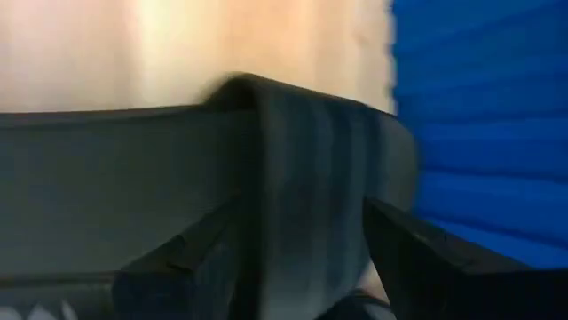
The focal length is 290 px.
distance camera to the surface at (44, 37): 4.5 inches
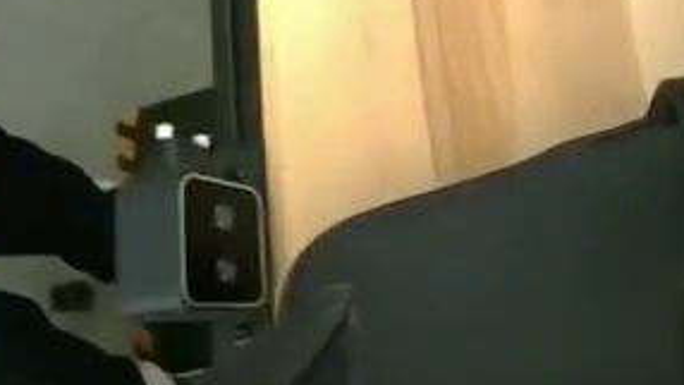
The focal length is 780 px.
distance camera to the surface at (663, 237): 8.1 inches
